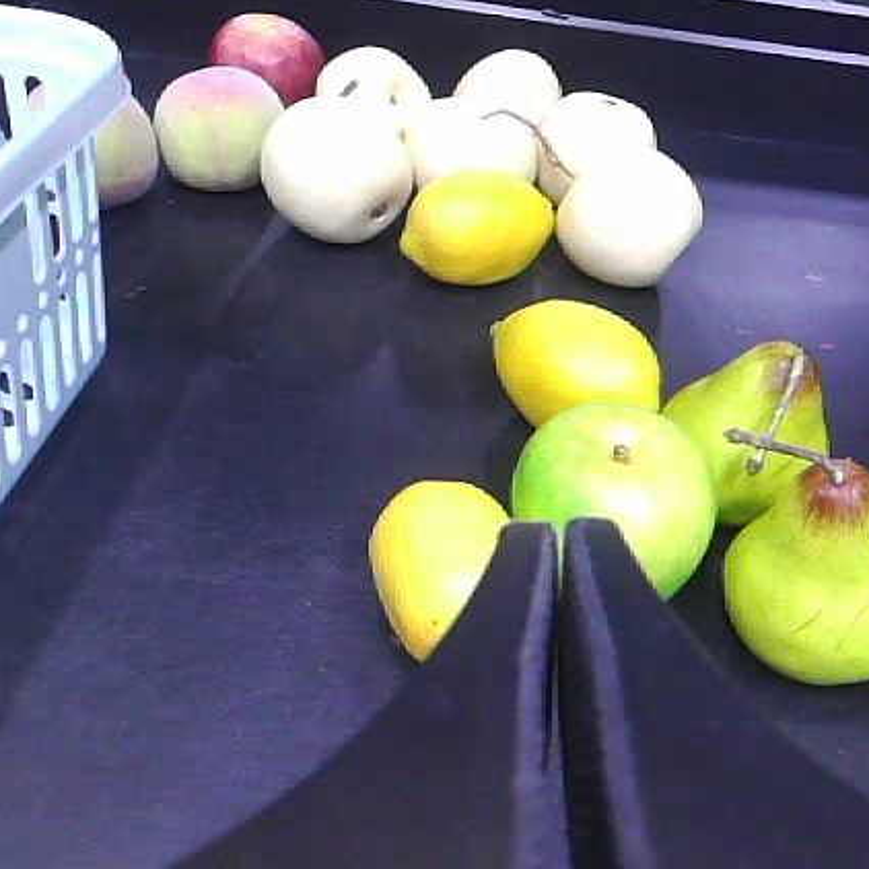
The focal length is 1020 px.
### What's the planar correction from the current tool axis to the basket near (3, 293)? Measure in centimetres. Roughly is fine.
Left by 19 cm; down by 4 cm

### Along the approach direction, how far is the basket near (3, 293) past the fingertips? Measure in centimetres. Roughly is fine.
25 cm

